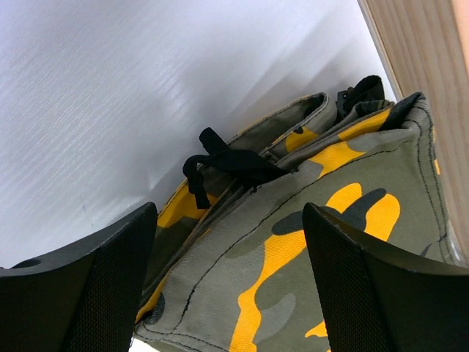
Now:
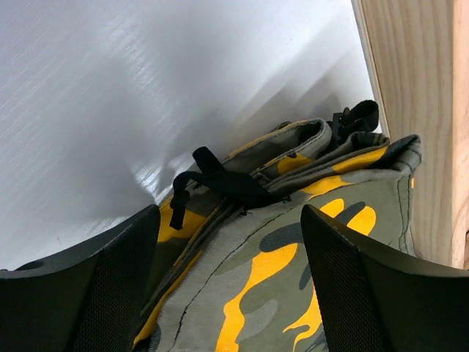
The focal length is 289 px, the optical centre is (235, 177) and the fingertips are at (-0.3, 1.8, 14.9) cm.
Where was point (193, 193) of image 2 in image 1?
[205, 175]
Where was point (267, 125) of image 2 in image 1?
[275, 107]
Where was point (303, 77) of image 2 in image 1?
[308, 64]
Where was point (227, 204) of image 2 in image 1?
[237, 185]
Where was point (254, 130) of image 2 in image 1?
[262, 113]
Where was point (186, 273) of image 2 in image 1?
[193, 247]
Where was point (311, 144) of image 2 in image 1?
[316, 116]
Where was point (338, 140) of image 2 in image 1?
[344, 114]
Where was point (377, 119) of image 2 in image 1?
[383, 92]
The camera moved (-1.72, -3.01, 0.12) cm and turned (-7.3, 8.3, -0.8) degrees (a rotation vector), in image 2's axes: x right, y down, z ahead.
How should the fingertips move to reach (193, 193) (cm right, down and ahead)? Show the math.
In image 1: (205, 175)
Lens distortion: small
Without the rotation = (205, 175) rotated by (7.3, -8.3, 0.8) degrees = (161, 137)
Parallax in y = 137 - 193 = -56 px
Pixels from centre = 137 - 177 = -40 px
Depth = (focal length * move down - pixels from centre * move ahead) / parallax = (289 * (-3.01) - (-40) * 0.12) / (-56) = (-869.89 - (-4.8)) / (-56) = -865.09 / (-56) = 15.4 cm
Right of the camera = (x - centre x) * depth / focal length = (193 - 235) * 15.4 / 289 = -2.2 cm
Down from the camera = (y - centre y) * depth / focal length = (193 - 177) * 15.4 / 289 = 0.9 cm
Offset = (right, down, depth) - fingertips = (-2.2, 0.9, 15.4) - (-0.3, 1.8, 14.9) = (-1.9, -0.9, 0.5) cm
Would the fingertips close on that exact spot? maybe
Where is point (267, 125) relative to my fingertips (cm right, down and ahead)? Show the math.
In image 1: (275, 107)
Lens distortion: small
Without the rotation = (275, 107) rotated by (7.3, -8.3, 0.8) degrees = (235, 68)
Parallax in y = 68 - 125 = -57 px
Pixels from centre = 68 - 177 = -109 px
Depth = (focal length * move down - pixels from centre * move ahead) / parallax = (289 * (-3.01) - (-109) * 0.12) / (-57) = (-869.89 - (-13.08)) / (-57) = -856.81 / (-57) = 15.0 cm
Right of the camera = (x - centre x) * depth / focal length = (267 - 235) * 15.0 / 289 = 1.7 cm
Down from the camera = (y - centre y) * depth / focal length = (125 - 177) * 15.0 / 289 = -2.7 cm
Offset = (right, down, depth) - fingertips = (1.7, -2.7, 15.0) - (-0.3, 1.8, 14.9) = (2.0, -4.5, 0.1) cm
Would the fingertips close on that exact spot? no
